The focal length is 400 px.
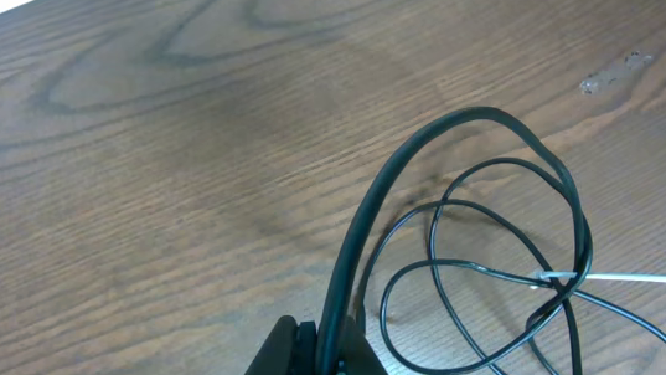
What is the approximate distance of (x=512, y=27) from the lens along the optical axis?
401 millimetres

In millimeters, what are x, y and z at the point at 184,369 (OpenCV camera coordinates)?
(-120, 146, 316)

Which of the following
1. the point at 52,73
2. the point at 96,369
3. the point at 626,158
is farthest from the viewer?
the point at 626,158

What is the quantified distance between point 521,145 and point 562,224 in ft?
0.256

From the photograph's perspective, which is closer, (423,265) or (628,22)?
(423,265)

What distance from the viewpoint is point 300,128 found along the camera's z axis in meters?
0.364

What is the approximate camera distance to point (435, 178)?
364 mm

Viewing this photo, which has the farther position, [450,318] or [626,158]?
[626,158]

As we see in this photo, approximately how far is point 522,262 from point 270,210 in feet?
0.732

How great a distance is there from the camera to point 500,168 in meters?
0.371

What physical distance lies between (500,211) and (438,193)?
0.188 feet

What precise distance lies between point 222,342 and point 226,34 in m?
0.276

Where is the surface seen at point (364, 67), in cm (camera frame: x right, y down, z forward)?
(2.8, -11.2, 38.1)

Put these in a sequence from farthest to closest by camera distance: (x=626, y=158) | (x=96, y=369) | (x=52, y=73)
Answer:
(x=626, y=158)
(x=52, y=73)
(x=96, y=369)

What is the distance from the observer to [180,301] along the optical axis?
32.6cm

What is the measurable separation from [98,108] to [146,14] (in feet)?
0.334

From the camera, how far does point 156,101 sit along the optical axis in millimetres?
359

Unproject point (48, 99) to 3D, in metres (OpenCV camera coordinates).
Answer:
(-0.257, -0.079, 0.352)

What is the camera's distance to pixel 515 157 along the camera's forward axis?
1.226 ft

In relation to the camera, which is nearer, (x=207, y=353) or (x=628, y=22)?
(x=207, y=353)

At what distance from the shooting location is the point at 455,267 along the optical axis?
1.147ft

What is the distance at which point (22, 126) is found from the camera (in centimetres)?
34.6
